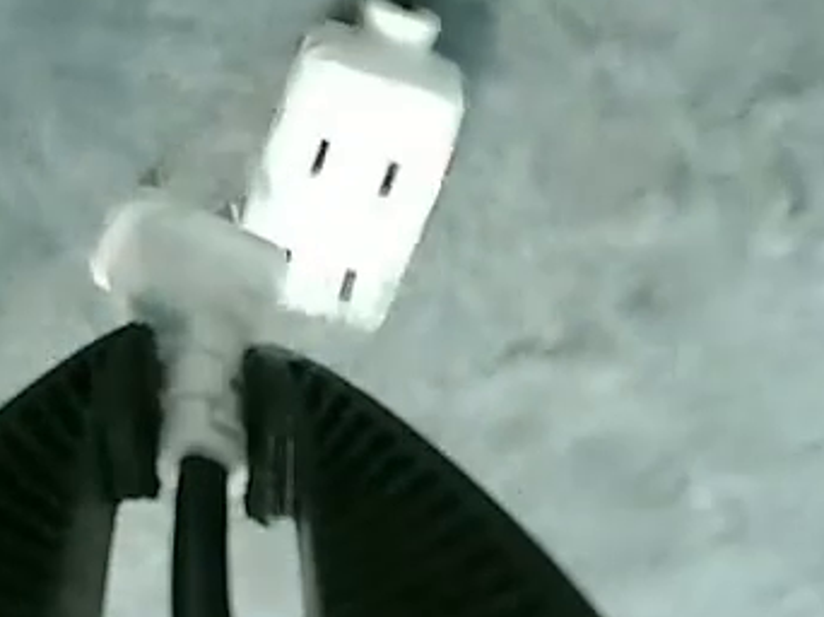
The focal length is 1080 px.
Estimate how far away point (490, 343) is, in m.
0.218
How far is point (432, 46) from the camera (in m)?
0.190
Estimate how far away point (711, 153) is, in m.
0.197
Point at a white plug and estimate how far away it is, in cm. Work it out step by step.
Pixel: (348, 181)
Endpoints: (299, 309), (409, 11)
Span in the image = √((409 - 299)² + (309 - 11)²) = 318 px
Physical span ≈ 5.6 cm
Depth = focal length × physical span / span in the image = 1080 × 5.6 / 318 = 19.0 cm
